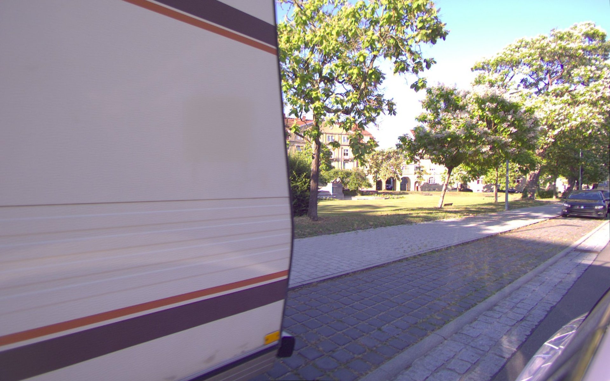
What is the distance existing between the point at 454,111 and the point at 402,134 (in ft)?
8.34

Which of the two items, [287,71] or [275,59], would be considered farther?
[287,71]

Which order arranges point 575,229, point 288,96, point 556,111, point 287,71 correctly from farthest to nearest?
1. point 556,111
2. point 575,229
3. point 288,96
4. point 287,71

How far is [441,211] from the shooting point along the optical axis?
573 inches

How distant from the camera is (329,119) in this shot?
27.7 ft

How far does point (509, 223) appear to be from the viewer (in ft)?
39.5

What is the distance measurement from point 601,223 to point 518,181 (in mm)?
73738

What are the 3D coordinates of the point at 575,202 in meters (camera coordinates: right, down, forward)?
(14.08, 0.78, 16.20)

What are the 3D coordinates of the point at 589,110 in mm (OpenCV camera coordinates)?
(22597, -5761, 24659)

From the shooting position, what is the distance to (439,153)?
14.7 meters

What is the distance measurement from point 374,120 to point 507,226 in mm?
6058

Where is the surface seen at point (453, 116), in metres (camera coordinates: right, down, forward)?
(6.98, -3.09, 14.47)

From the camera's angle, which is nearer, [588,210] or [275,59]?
[275,59]

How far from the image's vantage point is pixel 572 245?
8.42 meters

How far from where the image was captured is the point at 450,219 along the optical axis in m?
12.8

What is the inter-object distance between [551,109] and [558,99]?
9.11ft

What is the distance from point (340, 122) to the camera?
8935 mm

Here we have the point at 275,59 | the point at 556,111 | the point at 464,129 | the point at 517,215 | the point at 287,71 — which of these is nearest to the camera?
the point at 275,59

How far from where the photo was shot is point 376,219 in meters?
11.2

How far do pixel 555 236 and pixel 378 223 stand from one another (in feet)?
17.9

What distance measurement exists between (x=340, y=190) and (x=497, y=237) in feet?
192

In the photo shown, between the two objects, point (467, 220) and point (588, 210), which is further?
point (588, 210)

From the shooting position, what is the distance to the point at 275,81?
1468 millimetres
